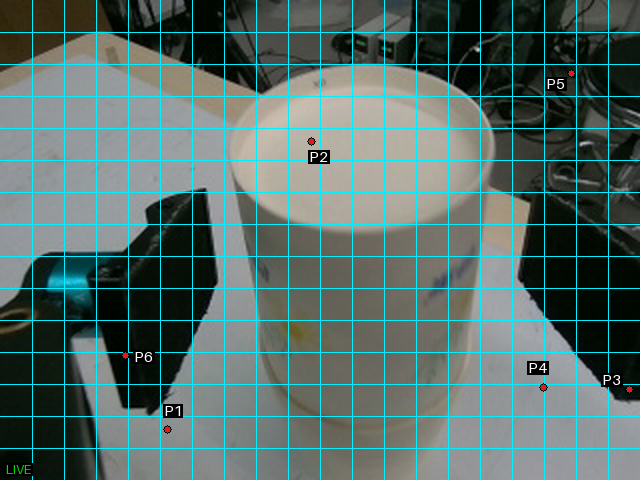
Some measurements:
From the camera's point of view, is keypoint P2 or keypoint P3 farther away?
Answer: Keypoint P2
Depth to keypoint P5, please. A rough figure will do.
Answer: Approx. 159 centimeters
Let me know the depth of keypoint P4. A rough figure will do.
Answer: Approx. 23 centimeters
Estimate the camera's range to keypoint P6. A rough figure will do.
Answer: Approx. 8 centimeters
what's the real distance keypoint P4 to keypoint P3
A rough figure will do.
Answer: Approx. 18 centimeters
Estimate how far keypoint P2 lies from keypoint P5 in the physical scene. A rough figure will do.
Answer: Approx. 185 centimeters
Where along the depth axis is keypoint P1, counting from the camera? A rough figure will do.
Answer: Approx. 24 centimeters
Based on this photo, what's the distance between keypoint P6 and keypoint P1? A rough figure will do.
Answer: Approx. 19 centimeters
